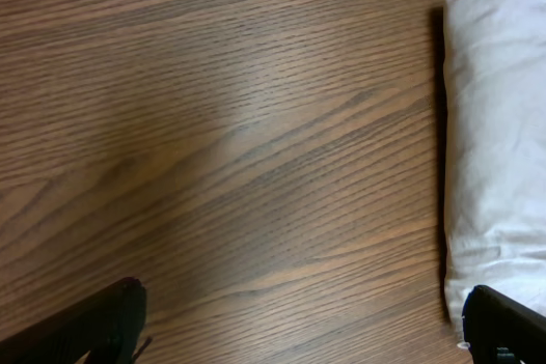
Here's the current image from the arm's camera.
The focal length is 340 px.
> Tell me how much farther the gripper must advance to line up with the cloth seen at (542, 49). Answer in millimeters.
Roughly 221 millimeters.
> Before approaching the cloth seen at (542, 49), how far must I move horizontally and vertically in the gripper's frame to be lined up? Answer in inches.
Move the gripper 7.5 inches to the right and 1.9 inches up.
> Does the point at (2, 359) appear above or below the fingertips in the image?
The point at (2, 359) appears below the fingertips in the image.
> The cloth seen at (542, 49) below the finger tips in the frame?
No.
